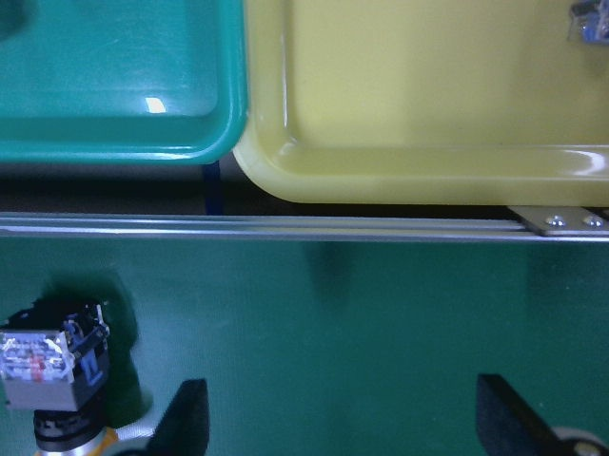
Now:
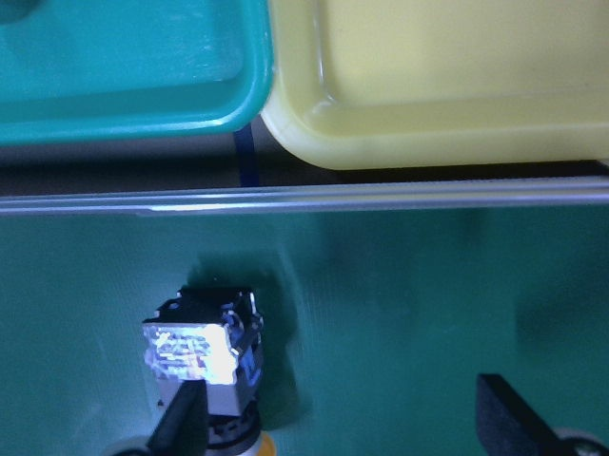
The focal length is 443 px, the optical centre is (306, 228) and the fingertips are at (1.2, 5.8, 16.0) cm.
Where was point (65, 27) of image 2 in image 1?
[44, 54]
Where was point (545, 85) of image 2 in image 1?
[469, 141]
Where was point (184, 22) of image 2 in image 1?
[164, 62]
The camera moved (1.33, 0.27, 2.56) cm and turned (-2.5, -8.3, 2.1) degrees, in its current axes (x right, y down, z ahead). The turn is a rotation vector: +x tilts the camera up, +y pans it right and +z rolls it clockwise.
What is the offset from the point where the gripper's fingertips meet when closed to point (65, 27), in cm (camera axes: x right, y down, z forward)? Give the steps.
In image 1: (44, 54)
Lens distortion: small
With the camera's turn undone = (44, 54) rotated by (2.5, 8.3, -2.1) degrees = (115, 53)
Disparity in x = 115 - 65 = 50 px
Pixels from centre = 115 - 306 = -191 px
Depth = (focal length * move right - pixels from centre * move ahead) / disparity = (443 * 1.33 - (-191) * 2.56) / 50 = (589.19 - (-488.96)) / 50 = 1078.15 / 50 = 21.6 cm
Right of the camera = (x - centre x) * depth / focal length = (65 - 306) * 21.6 / 443 = -11.8 cm
Down from the camera = (y - centre y) * depth / focal length = (27 - 228) * 21.6 / 443 = -9.8 cm
From the fingertips = (right, down, depth) - fingertips = (-11.8, -9.8, 21.6) - (1.2, 5.8, 16.0) = (-13.0, -15.6, 5.6) cm
If I closed now, would that point be between the fingertips? no
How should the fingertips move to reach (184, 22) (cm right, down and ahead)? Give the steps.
In image 1: (164, 62)
Lens distortion: small
With the camera's turn undone = (164, 62) rotated by (2.5, 8.3, -2.1) degrees = (224, 50)
Disparity in x = 224 - 184 = 40 px
Pixels from centre = 224 - 306 = -82 px
Depth = (focal length * move right - pixels from centre * move ahead) / disparity = (443 * 1.33 - (-82) * 2.56) / 40 = (589.19 - (-209.92)) / 40 = 799.11 / 40 = 20.0 cm
Right of the camera = (x - centre x) * depth / focal length = (184 - 306) * 20.0 / 443 = -5.5 cm
Down from the camera = (y - centre y) * depth / focal length = (22 - 228) * 20.0 / 443 = -9.3 cm
From the fingertips = (right, down, depth) - fingertips = (-5.5, -9.3, 20.0) - (1.2, 5.8, 16.0) = (-6.7, -15.1, 4.0) cm
If I closed now, would that point be between the fingertips? no
